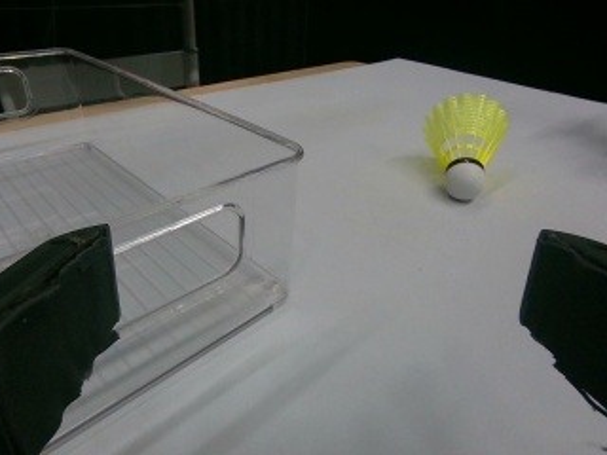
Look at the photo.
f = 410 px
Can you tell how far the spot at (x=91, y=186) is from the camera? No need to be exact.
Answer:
That's 28 cm.
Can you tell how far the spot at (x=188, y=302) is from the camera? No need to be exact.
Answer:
That's 17 cm.
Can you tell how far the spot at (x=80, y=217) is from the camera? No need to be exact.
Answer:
That's 25 cm.
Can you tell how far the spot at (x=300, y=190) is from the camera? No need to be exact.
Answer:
That's 30 cm.
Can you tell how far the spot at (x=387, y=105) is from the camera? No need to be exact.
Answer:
That's 50 cm.
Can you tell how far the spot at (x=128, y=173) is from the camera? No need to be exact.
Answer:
That's 30 cm.
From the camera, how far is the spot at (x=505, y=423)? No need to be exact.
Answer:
16 cm or so.
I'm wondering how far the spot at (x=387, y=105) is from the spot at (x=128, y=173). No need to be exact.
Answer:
32 cm or so.
